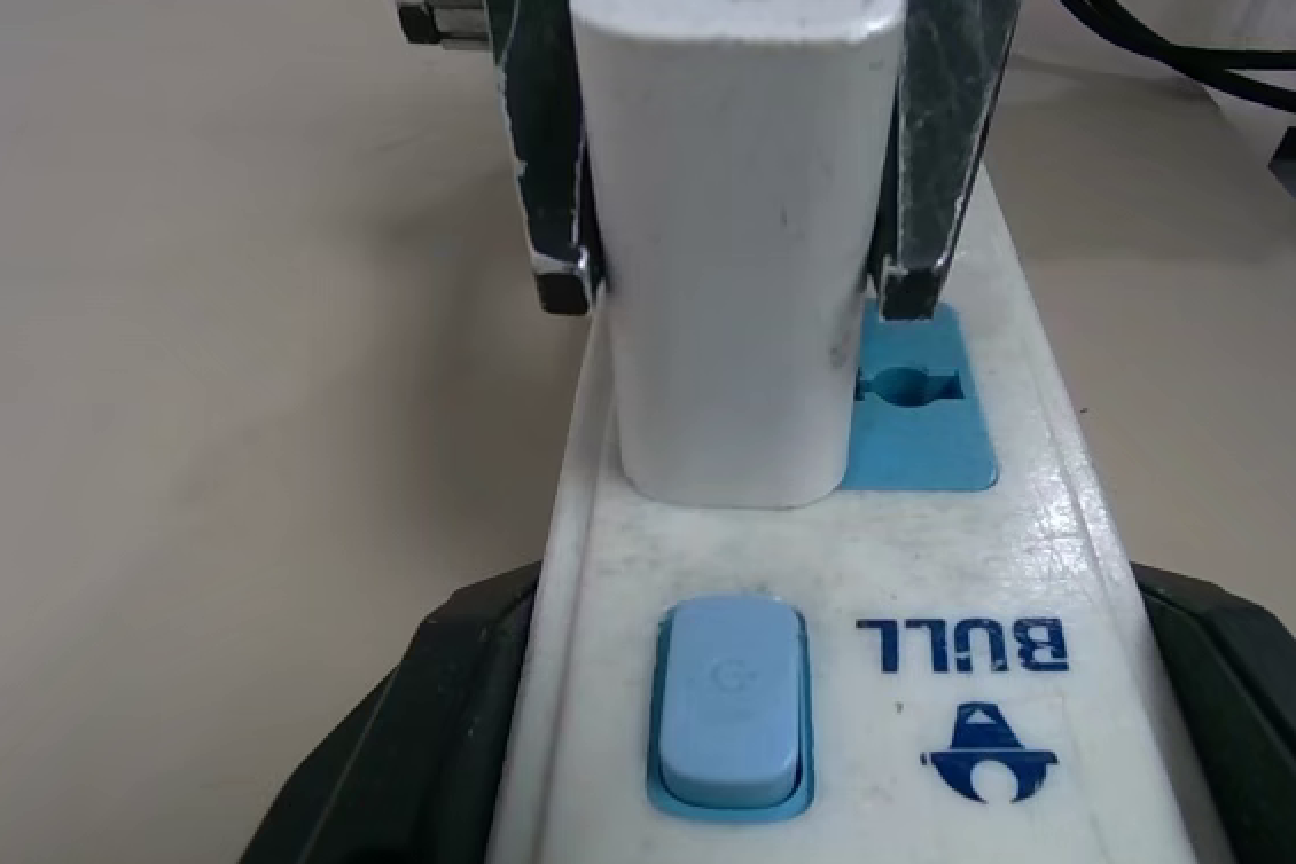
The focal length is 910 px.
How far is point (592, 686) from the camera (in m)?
0.075
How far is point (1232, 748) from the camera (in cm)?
6.9
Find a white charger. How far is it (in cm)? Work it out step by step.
Location: (721, 218)
Opposite edges: (602, 236), (870, 236)
Size in pixels = 870 - 602 = 268 px
Real size: about 2.1 cm
Distance = focal length * real size / size in pixels = 910 * 2.1 / 268 = 7.1 cm
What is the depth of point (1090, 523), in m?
0.089
